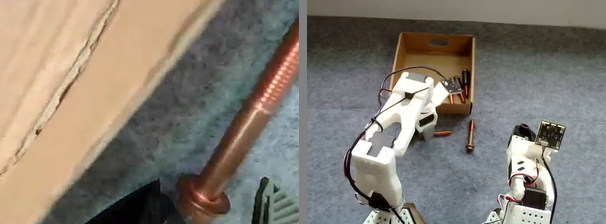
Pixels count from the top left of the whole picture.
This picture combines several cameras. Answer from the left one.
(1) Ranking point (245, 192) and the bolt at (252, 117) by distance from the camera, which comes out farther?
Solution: point (245, 192)
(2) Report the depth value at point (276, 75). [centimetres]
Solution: 10.3
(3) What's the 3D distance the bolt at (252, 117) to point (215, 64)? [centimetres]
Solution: 2.1
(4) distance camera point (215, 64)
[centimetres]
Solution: 10.3
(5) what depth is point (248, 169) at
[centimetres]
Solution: 12.6
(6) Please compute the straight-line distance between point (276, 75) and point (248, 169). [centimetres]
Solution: 3.9
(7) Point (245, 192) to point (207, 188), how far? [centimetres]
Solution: 2.0
